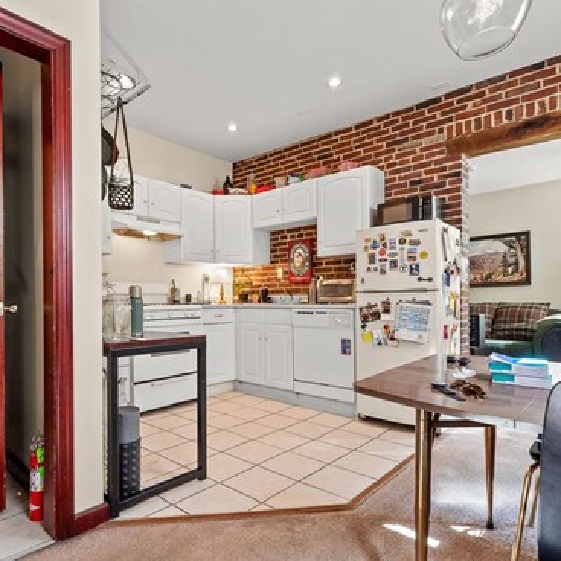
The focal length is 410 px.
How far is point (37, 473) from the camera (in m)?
1.786
